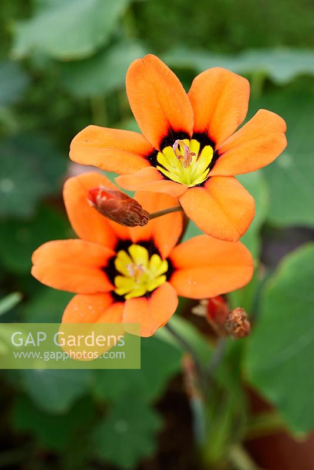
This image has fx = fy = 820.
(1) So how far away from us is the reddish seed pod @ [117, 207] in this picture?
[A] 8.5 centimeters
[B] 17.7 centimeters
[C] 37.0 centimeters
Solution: [B]
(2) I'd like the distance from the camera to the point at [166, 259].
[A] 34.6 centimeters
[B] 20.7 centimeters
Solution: [B]
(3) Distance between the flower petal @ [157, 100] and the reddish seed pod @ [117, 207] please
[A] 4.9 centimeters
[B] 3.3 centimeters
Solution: [B]
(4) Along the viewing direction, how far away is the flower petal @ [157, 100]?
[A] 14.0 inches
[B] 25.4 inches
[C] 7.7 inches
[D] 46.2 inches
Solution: [C]
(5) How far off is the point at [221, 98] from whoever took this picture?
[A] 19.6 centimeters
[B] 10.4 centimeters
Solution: [A]
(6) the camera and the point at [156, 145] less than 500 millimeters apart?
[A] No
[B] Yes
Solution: [B]
